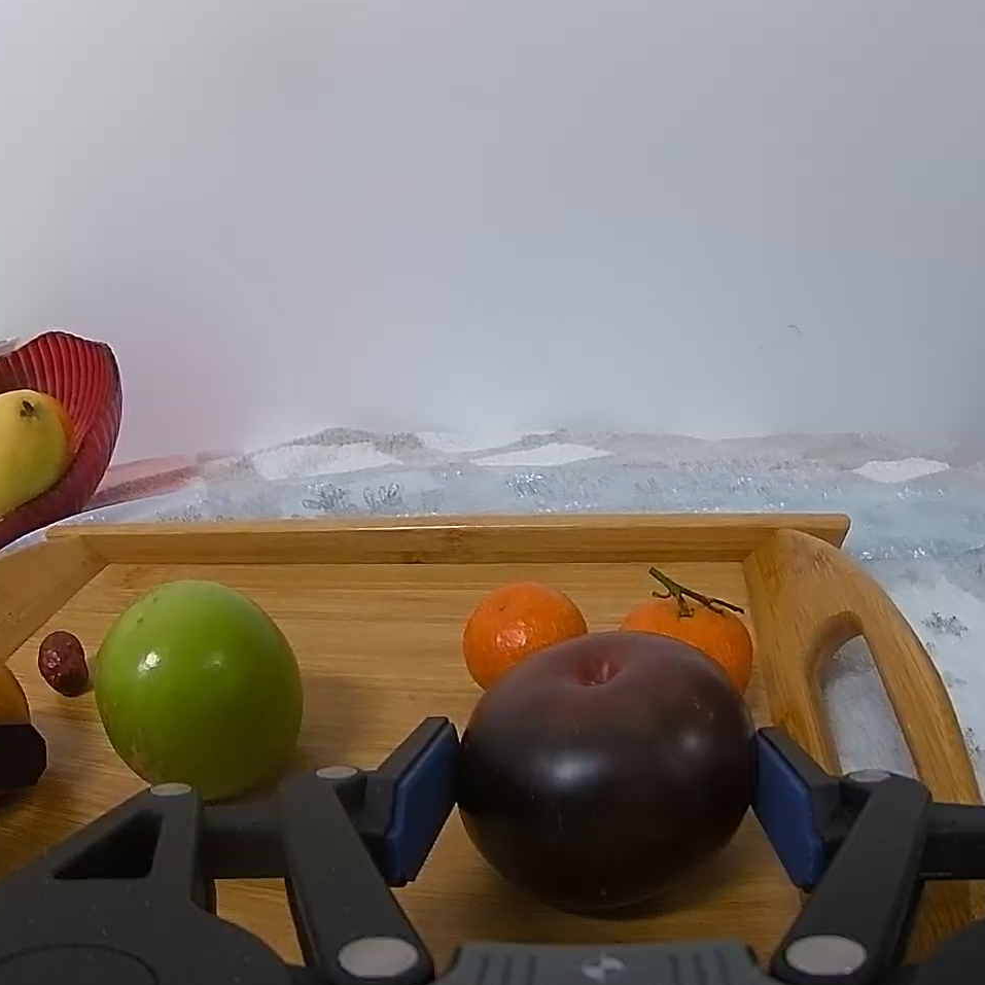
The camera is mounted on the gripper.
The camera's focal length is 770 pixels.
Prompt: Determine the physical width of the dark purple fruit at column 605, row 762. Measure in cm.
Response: about 5.3 cm

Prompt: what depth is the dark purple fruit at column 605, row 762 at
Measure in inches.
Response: about 4.6 in

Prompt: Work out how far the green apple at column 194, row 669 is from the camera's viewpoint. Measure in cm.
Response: about 16.4 cm

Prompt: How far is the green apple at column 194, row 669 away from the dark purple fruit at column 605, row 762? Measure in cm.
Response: about 11.0 cm

